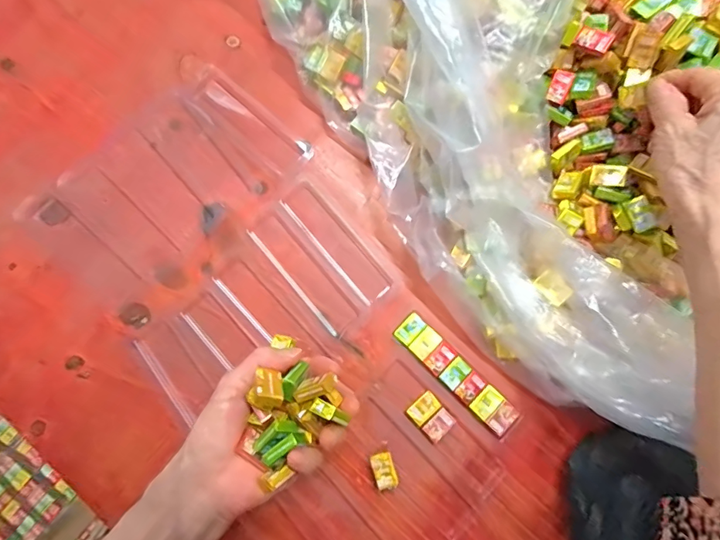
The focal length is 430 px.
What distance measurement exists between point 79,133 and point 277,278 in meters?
0.230

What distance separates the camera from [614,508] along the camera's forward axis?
1.049 ft

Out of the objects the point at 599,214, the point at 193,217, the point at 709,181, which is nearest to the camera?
the point at 709,181

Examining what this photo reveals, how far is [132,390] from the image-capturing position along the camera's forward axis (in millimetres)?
366

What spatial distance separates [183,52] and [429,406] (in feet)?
1.316

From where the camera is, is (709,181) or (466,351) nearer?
(709,181)

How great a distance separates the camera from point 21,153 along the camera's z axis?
1.253ft

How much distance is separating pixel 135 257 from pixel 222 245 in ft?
0.255

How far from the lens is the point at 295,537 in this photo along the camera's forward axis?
34.9 centimetres

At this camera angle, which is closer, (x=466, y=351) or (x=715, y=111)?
(x=715, y=111)

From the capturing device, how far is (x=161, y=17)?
42.3 centimetres

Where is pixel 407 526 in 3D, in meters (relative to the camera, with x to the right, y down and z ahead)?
(0.036, 0.200, 0.352)

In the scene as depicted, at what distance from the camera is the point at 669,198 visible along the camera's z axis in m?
0.271

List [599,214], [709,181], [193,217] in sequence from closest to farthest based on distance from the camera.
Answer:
[709,181]
[599,214]
[193,217]

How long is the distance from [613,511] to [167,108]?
491 millimetres

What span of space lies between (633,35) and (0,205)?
0.551 m

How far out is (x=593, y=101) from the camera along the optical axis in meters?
0.355

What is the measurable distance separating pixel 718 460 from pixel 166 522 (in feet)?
0.996

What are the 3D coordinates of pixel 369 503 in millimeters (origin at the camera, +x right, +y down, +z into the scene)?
(7, 184, 354)

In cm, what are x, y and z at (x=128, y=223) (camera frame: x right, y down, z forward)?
(-20.7, -4.2, 38.1)

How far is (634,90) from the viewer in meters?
0.326

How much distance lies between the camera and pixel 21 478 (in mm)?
652

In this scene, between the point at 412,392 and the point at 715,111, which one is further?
the point at 412,392
